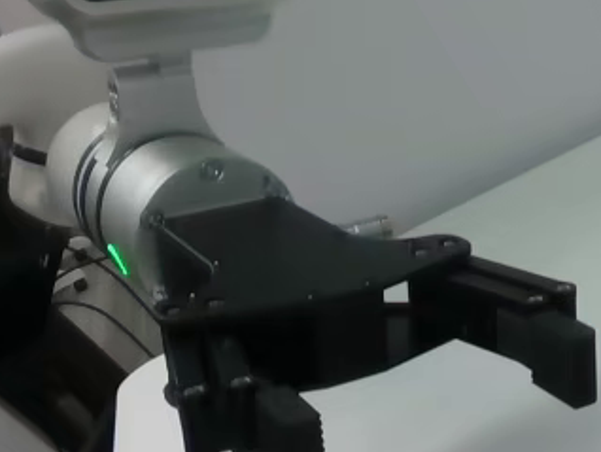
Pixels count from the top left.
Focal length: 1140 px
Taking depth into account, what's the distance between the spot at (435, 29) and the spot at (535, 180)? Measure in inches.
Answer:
That's roughly 5.2 inches.
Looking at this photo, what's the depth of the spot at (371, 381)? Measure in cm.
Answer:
Looks like 65.1 centimetres.
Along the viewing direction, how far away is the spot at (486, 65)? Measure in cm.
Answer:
That's 83.7 centimetres.
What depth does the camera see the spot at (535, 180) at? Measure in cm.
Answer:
That's 81.8 centimetres.
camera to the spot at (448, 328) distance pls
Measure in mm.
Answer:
The depth is 370 millimetres.
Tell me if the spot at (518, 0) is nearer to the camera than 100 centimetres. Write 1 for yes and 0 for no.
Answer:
1
